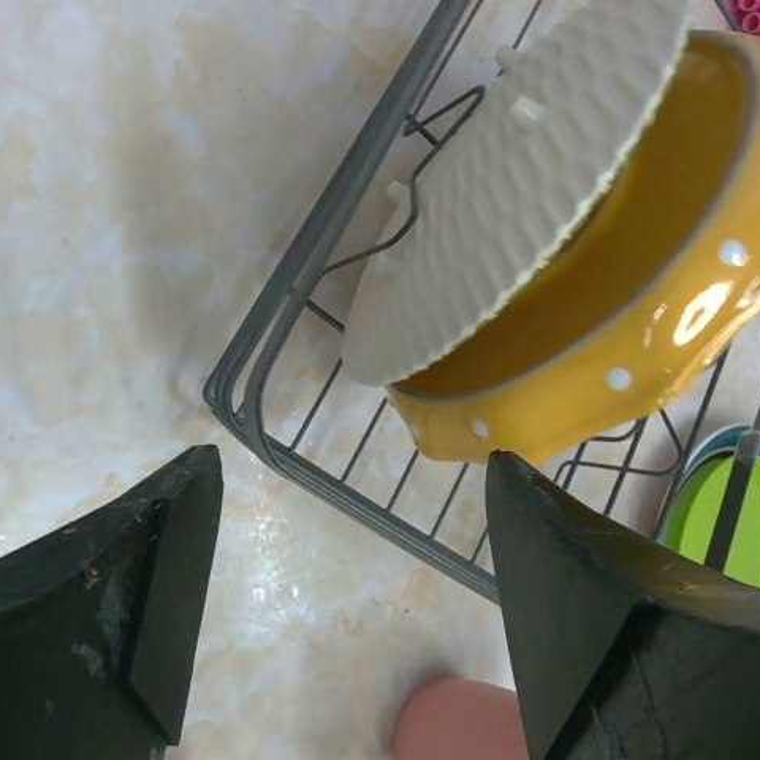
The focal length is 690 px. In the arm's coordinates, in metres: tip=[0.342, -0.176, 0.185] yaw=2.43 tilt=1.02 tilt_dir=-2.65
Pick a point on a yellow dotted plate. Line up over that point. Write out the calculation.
Yellow dotted plate: at (694, 244)
Going straight down, the gripper lands at: (149, 442)
Error right in the picture ≈ 0.098 m
Error up in the picture ≈ 0.059 m
Picture right, in the arm's axes = (cos(yaw), sin(yaw)) = (cos(2.43), sin(2.43)) = (-0.757, 0.653)
Picture up, in the arm's axes = (-sin(yaw), cos(yaw)) = (-0.653, -0.757)
Move = error right × picture right + error up × picture up = 0.098 × (-0.757, 0.653) + 0.059 × (-0.653, -0.757) = (-0.113, 0.019) m
Target = tip + move = (0.342, -0.176) + (-0.113, 0.019) = (0.229, -0.157) m
Length of the move = √((-0.113)² + 0.019²) = 0.115 m
Lined up to begin with (within 0.02 m)? 0.115 ≥ 0.02, so no
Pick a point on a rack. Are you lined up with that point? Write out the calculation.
Rack: at (279, 428)
Going straight down, the gripper lands at: (149, 442)
Error right in the picture ≈ 0.061 m
Error up in the picture ≈ 0.006 m
Picture right, in the arm's axes = (cos(yaw), sin(yaw)) = (cos(2.43), sin(2.43)) = (-0.757, 0.653)
Picture up, in the arm's axes = (-sin(yaw), cos(yaw)) = (-0.653, -0.757)
Move = error right × picture right + error up × picture up = 0.061 × (-0.757, 0.653) + 0.006 × (-0.653, -0.757) = (-0.050, 0.035) m
Target = tip + move = (0.342, -0.176) + (-0.050, 0.035) = (0.292, -0.141) m
Length of the move = √((-0.050)² + 0.035²) = 0.061 m
Lined up (within 0.02 m)? 0.061 ≥ 0.02, so no
